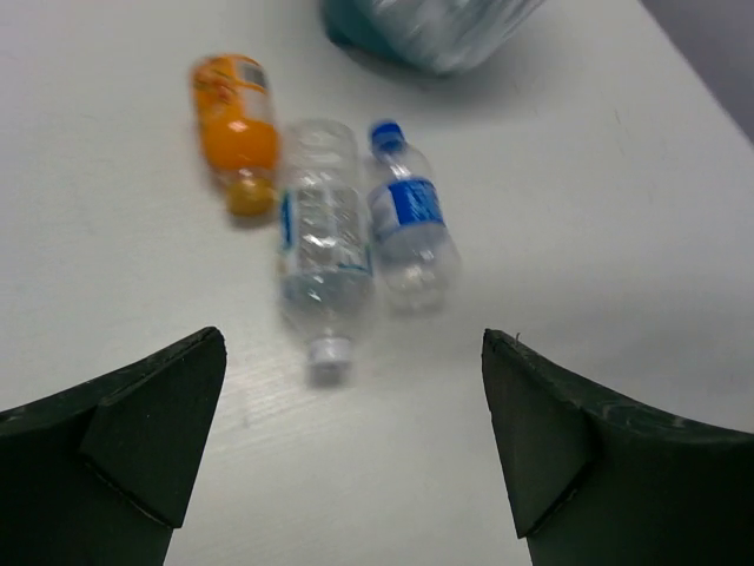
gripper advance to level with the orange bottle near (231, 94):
0.25 metres.
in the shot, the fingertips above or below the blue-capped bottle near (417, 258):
Below.
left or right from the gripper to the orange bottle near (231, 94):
Left.
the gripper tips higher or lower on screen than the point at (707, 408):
Higher.
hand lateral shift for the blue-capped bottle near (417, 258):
Right 0.04 metres.
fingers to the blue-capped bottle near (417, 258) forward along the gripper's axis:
0.16 metres.
